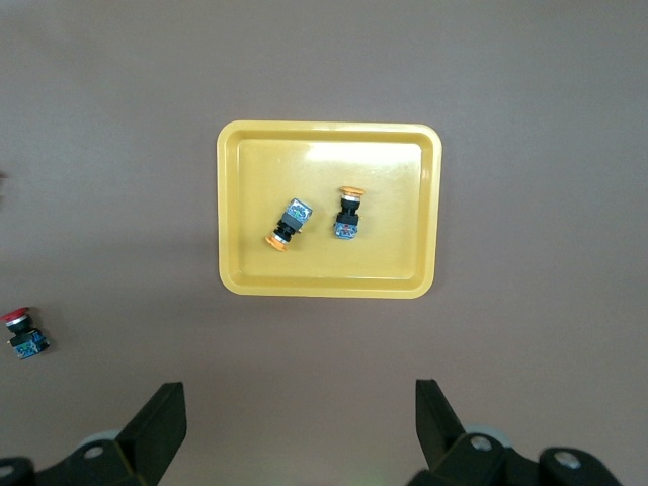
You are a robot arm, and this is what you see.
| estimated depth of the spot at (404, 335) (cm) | 64.6 |
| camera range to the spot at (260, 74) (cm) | 58.5 |
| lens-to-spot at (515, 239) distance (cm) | 61.6 |
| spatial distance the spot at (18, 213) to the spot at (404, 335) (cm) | 65.8 |
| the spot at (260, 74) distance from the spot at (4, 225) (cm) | 48.2 |
